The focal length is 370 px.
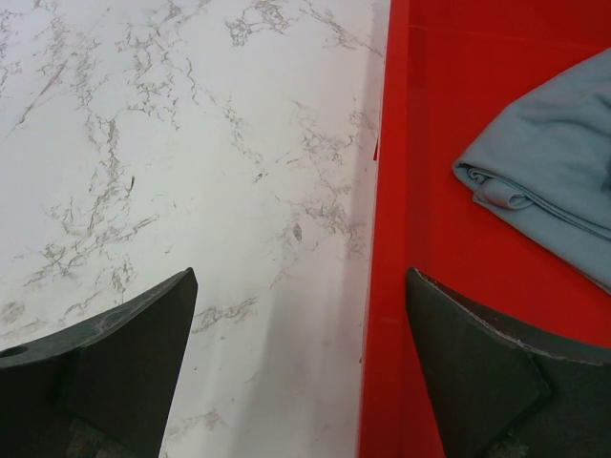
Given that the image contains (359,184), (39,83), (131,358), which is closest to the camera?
(131,358)

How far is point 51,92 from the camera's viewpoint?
0.32 m

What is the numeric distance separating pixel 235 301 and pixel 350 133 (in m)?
0.16

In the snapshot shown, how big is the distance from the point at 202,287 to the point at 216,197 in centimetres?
6.8

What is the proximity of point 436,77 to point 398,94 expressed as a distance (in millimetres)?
159

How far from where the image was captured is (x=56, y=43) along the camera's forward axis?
0.36 meters

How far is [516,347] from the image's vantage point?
7.4 cm

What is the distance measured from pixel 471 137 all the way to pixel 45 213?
320mm

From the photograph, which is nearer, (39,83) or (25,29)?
(39,83)

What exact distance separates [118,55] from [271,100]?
6.32 inches

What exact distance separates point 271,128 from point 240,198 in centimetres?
7.4

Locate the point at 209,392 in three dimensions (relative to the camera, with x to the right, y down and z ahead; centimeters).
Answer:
(-4.9, 8.5, 19.5)

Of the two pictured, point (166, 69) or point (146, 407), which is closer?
point (146, 407)

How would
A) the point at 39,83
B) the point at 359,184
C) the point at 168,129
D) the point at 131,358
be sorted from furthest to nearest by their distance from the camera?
the point at 39,83 → the point at 168,129 → the point at 359,184 → the point at 131,358

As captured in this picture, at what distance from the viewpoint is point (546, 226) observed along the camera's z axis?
0.24 meters

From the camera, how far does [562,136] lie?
0.26 m

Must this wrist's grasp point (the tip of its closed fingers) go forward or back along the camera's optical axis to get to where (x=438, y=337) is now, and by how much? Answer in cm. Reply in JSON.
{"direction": "back", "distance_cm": 3.5}

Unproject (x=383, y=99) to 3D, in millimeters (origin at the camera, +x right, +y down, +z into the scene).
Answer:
(44, -72, 206)

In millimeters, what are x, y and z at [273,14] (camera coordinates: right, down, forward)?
(-32, -230, 395)

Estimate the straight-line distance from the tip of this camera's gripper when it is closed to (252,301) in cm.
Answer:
8.2

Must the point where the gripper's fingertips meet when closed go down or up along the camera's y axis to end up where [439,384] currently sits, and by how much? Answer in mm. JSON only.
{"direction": "down", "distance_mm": 26}

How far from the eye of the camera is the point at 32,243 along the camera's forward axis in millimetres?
239

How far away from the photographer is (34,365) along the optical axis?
0.203ft

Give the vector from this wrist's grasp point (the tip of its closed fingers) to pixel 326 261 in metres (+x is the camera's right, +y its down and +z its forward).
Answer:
(0.017, 0.000, 0.089)

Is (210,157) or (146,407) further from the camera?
(210,157)

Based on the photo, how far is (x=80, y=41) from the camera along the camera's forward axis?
1.190 ft

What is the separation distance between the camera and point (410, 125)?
30.3 centimetres
